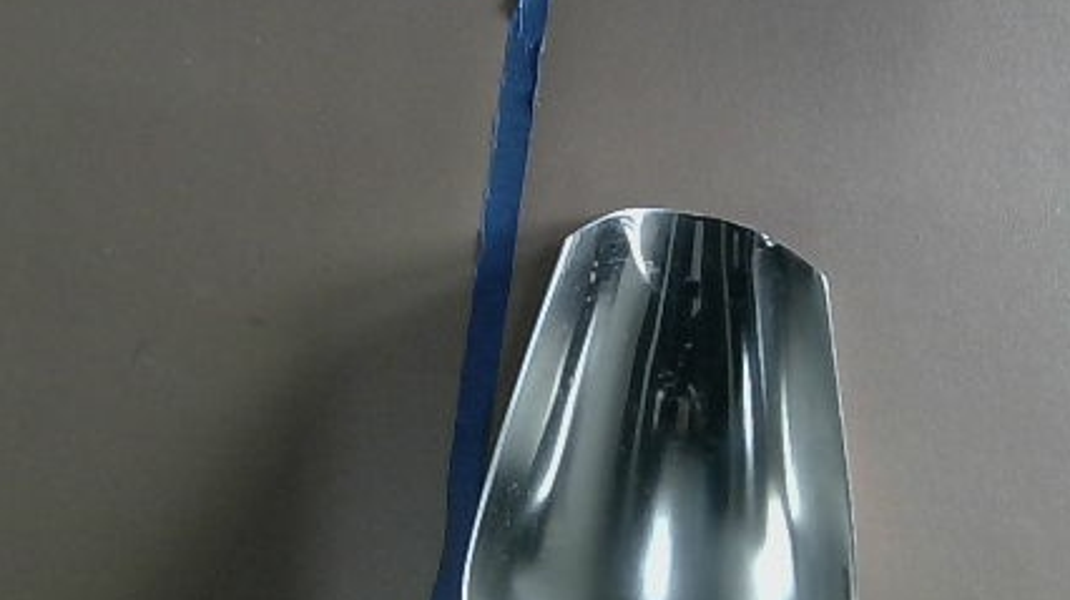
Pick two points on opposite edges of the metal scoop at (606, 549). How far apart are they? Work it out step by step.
True span ≈ 10.0 cm
Edges: (468, 549), (852, 549)
Span in pixels = 852 − 468 = 384 px
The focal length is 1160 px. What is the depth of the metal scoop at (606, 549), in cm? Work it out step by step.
Depth = focal length × true span ÷ span in pixels = 1160 × 10.0 ÷ 384 = 30.2 cm
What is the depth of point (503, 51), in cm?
31.5
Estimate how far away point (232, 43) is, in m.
0.31
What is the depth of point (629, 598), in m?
0.30
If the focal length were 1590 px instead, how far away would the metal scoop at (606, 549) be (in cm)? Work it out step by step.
Depth = focal length × true span ÷ span in pixels = 1590 × 10.0 ÷ 384 = 41.4 cm
